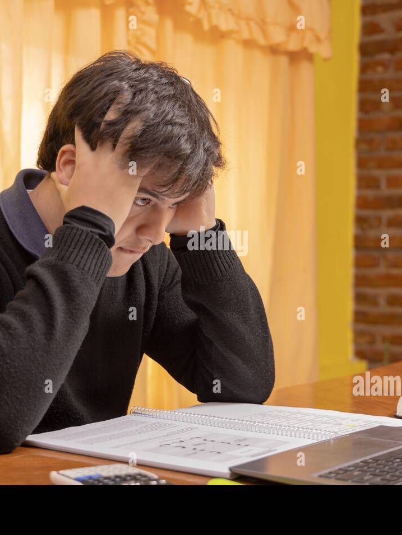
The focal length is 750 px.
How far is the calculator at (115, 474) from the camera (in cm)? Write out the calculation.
Opposite edges: (50, 479), (164, 479)
Physical size ≈ 10.4 cm
Apparent size = 164 - 50 = 114 px
Distance from the camera = focal length * physical size / apparent size = 750 * 10.4 / 114 = 68.4 cm
